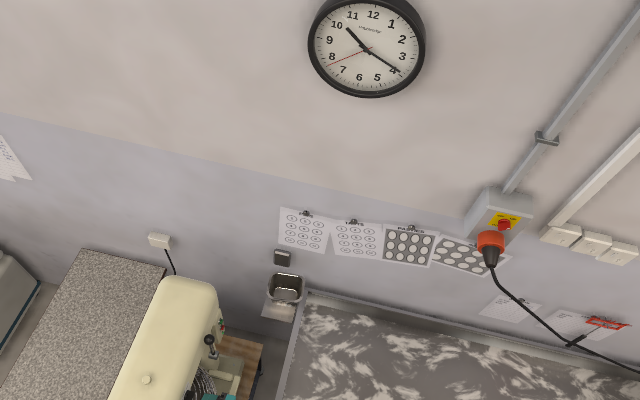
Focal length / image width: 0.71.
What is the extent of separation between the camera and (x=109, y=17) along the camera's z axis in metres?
1.20

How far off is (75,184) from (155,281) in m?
0.70

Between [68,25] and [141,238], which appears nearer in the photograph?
[68,25]

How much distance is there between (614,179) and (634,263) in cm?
49.1

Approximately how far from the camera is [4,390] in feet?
6.77

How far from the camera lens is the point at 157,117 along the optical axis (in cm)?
149.6

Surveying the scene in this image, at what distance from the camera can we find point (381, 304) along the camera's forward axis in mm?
2327

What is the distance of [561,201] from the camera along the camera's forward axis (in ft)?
4.66

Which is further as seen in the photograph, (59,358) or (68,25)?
(59,358)

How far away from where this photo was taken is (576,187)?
1.36 meters

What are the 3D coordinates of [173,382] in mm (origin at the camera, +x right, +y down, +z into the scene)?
(-496, 618, 1543)

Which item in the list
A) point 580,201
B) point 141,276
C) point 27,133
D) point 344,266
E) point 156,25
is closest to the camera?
point 156,25

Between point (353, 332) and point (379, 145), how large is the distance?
1267 millimetres

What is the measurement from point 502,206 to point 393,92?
20.46 inches

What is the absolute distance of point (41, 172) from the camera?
195.1cm

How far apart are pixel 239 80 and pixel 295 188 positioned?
493 mm

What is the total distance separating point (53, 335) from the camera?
221.8cm

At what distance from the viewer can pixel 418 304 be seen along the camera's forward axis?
7.338 ft

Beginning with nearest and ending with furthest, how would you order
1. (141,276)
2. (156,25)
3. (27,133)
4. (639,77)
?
1. (639,77)
2. (156,25)
3. (27,133)
4. (141,276)

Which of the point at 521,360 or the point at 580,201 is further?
the point at 521,360

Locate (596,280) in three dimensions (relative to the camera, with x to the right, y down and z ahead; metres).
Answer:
(1.054, 0.307, 1.738)

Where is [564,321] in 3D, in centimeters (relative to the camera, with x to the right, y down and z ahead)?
(110.1, 54.7, 205.3)

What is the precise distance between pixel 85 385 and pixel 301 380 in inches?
39.34
